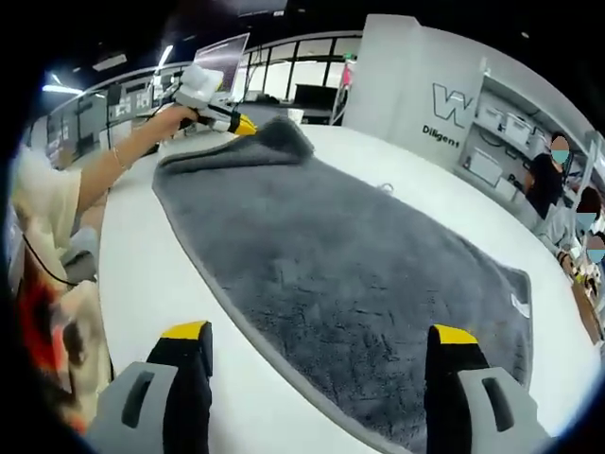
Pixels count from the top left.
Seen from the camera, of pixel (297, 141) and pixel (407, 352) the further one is pixel (297, 141).
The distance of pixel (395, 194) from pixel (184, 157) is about 17.6 inches.
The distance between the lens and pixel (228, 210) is 8.9 inches.
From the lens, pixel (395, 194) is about 14.7 inches away.
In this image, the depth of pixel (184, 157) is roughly 13.3 inches.
